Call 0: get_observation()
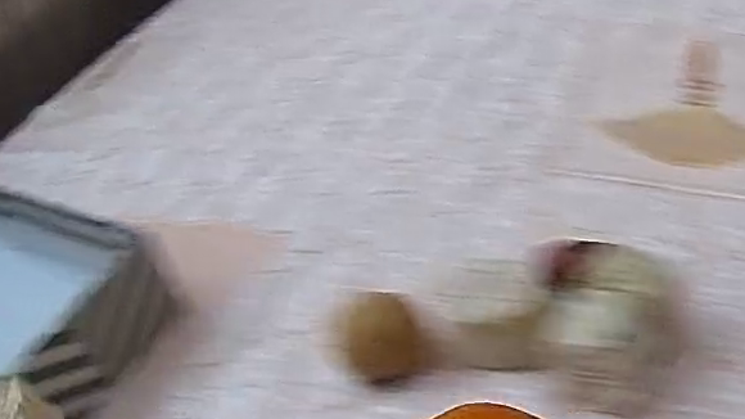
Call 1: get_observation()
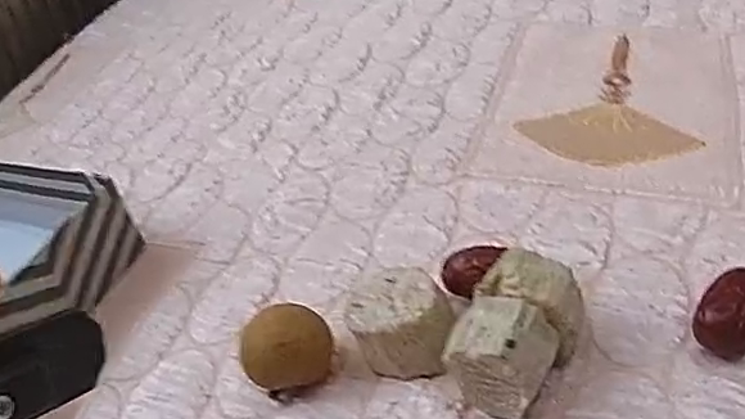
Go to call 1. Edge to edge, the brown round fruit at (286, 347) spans 2.9 centimeters.
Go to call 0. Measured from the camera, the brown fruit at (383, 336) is 22.8 centimeters away.
